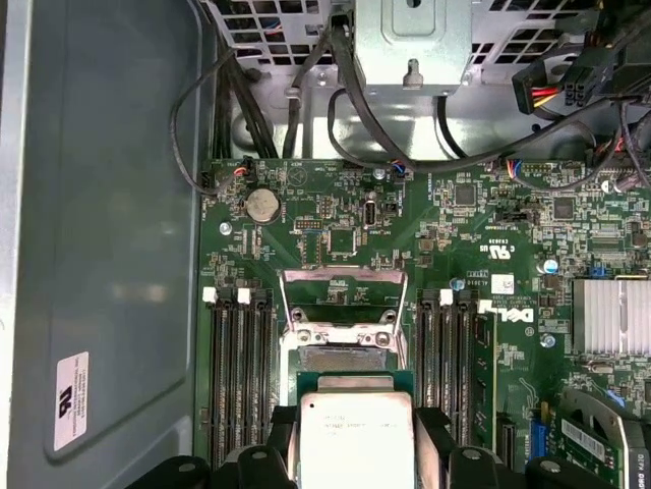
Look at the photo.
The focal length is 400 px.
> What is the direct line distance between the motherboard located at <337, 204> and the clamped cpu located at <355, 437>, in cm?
14.1cm
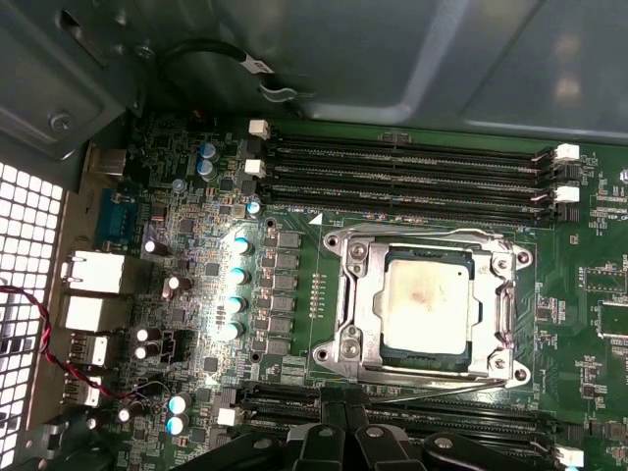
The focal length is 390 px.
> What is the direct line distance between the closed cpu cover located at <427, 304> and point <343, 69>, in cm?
11.2cm
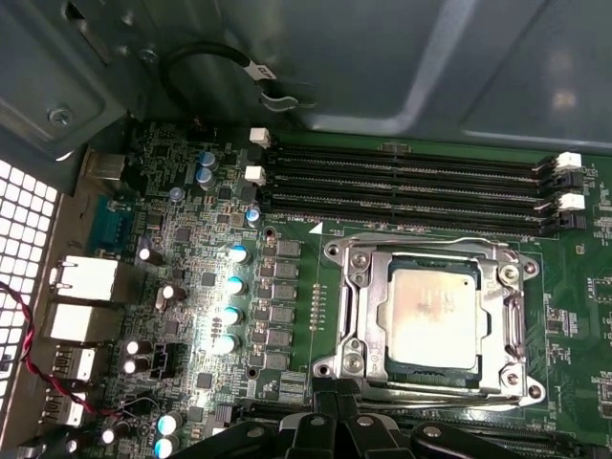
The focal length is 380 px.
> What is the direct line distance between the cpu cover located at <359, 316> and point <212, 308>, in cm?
6.9cm
